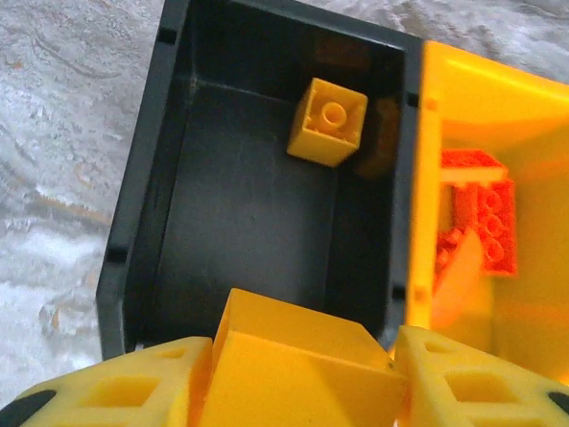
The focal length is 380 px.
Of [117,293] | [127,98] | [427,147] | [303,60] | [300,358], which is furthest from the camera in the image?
[127,98]

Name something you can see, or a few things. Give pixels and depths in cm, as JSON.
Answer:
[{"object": "yellow-orange lego", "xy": [297, 366], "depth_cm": 7.8}, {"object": "black container", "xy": [134, 174], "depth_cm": 14.2}]

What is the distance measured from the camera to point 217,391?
0.076 m

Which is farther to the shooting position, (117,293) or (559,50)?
(559,50)

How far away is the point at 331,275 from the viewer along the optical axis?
224mm

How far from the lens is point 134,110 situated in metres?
0.223

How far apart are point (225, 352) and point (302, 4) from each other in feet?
0.512

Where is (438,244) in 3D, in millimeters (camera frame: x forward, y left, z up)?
(227, -94, -19)

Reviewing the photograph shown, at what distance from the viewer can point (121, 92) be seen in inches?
8.78

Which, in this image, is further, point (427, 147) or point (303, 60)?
point (303, 60)

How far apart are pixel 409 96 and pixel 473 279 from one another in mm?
113

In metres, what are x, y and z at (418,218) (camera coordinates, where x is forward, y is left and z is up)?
(0.164, -0.059, -0.002)

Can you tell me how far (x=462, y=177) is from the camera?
0.223 m

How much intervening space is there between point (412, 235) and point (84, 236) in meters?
0.170

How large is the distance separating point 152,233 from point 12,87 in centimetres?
12.7

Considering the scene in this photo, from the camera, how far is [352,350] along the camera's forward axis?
0.085 metres

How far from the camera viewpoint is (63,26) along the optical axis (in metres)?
0.222

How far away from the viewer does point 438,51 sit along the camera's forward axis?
0.595 feet
